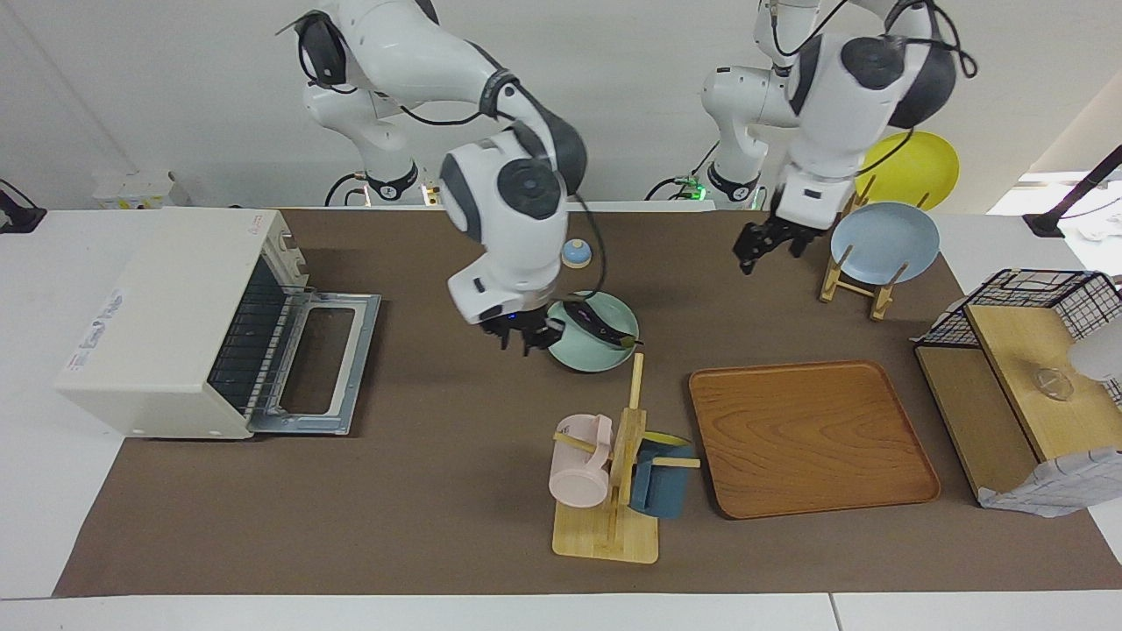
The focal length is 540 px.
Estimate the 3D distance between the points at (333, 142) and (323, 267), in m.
0.85
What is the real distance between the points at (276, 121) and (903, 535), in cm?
194.6
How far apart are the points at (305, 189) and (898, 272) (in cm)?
185.6
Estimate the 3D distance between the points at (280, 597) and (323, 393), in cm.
32.4
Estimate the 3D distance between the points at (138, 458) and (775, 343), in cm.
113.2
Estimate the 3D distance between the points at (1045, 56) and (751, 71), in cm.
125.1
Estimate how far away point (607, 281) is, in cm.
113.0
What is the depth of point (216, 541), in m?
0.82
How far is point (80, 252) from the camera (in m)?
1.14
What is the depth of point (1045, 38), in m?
1.60
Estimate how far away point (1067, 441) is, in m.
0.77
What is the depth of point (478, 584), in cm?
78.8
